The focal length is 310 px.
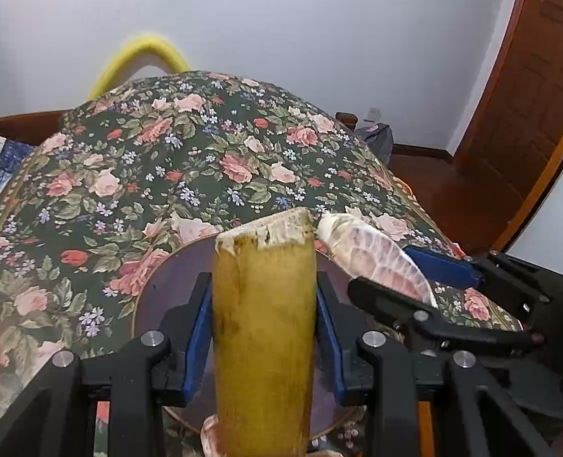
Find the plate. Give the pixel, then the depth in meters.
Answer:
[169, 286], 0.238 meters

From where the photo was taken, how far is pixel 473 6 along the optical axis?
1263 mm

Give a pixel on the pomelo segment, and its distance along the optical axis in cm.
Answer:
[379,260], 17.3 cm

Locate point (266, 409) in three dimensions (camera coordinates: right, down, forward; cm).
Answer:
(-0.4, 6.2, 9.1)

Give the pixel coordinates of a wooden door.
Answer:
(549, 80)

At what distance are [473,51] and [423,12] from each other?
567 mm

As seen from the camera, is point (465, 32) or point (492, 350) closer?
point (492, 350)

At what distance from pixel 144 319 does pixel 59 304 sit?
0.076 m

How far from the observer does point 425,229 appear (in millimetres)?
431

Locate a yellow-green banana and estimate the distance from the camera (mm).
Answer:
(264, 330), 94 mm

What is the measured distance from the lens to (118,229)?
311 mm

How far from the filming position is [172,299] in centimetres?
23.2

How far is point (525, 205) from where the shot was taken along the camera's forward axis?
997 mm

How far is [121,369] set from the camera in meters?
0.064

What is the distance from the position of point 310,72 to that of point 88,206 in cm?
137.0

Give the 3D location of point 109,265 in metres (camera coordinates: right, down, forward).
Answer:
(-0.158, 0.037, 0.252)

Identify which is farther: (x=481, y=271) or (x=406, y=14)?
(x=406, y=14)

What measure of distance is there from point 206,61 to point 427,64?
130.3cm

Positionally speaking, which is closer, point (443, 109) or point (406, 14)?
point (406, 14)

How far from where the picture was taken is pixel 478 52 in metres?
1.535

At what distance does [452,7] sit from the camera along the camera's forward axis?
4.115ft
